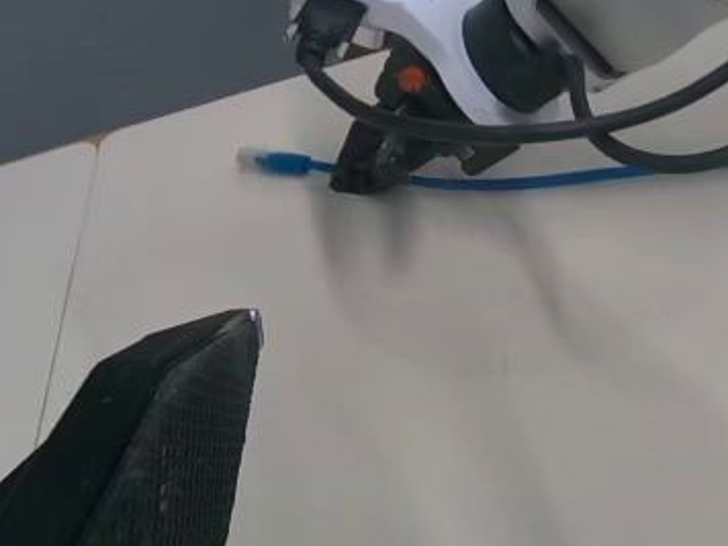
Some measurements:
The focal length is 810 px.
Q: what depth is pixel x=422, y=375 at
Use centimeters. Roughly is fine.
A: approximately 31 cm
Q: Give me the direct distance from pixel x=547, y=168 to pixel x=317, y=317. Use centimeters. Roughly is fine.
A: approximately 12 cm
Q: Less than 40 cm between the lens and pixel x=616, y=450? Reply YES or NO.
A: YES
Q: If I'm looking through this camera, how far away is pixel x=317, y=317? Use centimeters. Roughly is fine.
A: approximately 34 cm
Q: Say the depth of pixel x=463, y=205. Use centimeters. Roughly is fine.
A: approximately 36 cm
